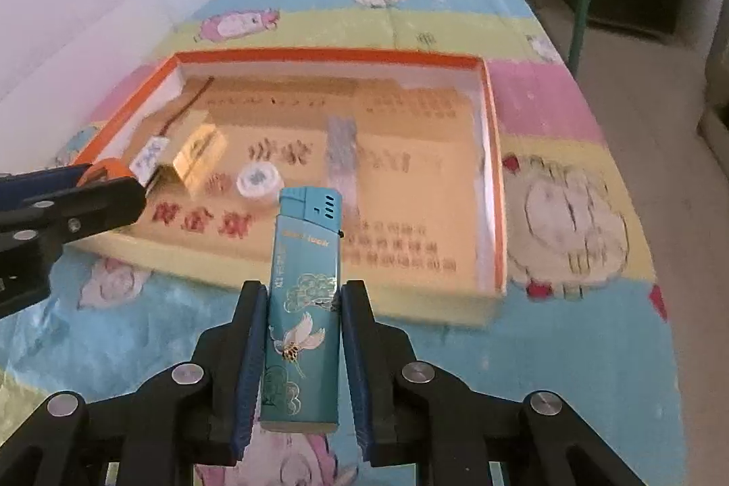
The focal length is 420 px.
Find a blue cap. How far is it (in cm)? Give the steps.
Position in the image: (315, 205)
Edge pixels: (279, 205), (340, 212)
Span in the image = √((340 - 279)² + (212 - 205)²) = 61 px
Real span ≈ 2.1 cm
Distance = focal length × real span / span in the image = 420 × 2.1 / 61 = 14.5 cm
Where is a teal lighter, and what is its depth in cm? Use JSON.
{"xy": [305, 312], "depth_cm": 11.7}
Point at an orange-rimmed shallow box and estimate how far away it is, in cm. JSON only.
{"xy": [383, 126], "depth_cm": 31.2}
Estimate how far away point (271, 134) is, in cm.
31.8
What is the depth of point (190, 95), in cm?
39.2
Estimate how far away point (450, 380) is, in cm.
7.6
